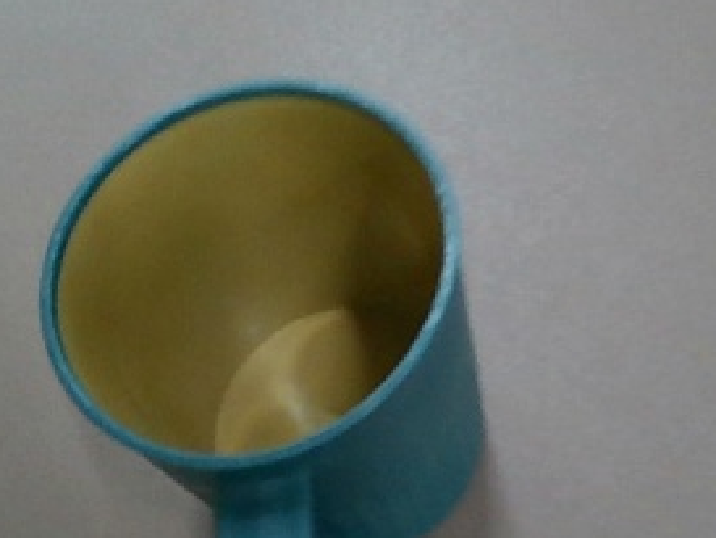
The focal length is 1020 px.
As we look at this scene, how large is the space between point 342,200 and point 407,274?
0.103 feet

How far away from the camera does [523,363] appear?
27.7 centimetres

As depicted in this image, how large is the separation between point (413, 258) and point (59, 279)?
8.8 centimetres

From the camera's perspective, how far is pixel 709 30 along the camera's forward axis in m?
0.321

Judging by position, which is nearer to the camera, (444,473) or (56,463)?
(444,473)

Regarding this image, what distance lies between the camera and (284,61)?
0.345m

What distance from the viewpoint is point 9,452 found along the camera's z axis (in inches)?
11.55

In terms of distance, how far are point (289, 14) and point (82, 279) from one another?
17.4 cm

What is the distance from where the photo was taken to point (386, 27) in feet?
1.132

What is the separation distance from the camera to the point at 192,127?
0.219 meters

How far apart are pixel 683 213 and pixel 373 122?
0.122m

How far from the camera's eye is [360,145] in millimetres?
221

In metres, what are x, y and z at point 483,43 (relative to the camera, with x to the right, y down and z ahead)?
(0.041, -0.072, 0.334)

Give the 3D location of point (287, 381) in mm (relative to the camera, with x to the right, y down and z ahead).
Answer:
(-19, 32, 282)

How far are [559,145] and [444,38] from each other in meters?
0.057

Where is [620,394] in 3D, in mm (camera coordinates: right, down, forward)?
(70, 34, 268)

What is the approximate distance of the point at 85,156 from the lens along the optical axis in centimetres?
34.1

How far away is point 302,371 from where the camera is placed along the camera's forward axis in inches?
11.12

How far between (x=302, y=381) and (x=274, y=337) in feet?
0.052
